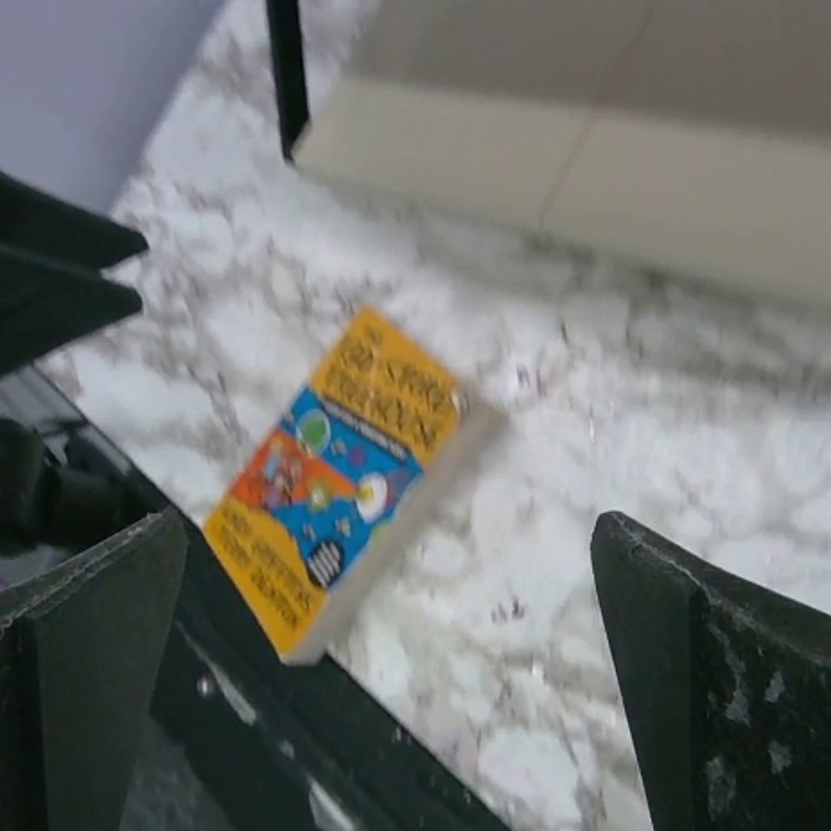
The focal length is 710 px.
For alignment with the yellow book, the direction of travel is left.
